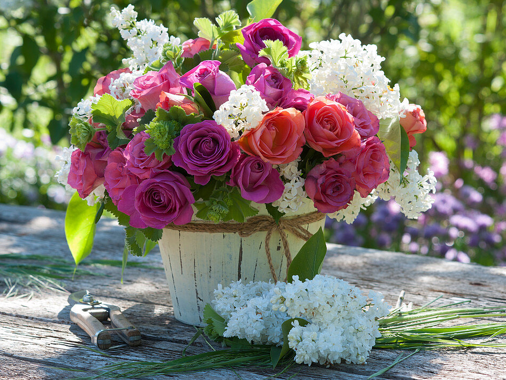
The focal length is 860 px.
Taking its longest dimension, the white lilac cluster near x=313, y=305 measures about 16.8 centimetres.
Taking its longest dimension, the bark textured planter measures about 19.0 centimetres.
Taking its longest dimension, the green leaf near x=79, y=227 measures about 9.0 centimetres.
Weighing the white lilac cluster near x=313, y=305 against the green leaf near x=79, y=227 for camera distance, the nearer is the white lilac cluster.
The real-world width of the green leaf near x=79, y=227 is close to 3.7 centimetres.
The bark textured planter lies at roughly 97.2 centimetres from the camera.
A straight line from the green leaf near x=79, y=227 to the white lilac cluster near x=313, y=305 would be 35.7 centimetres long.
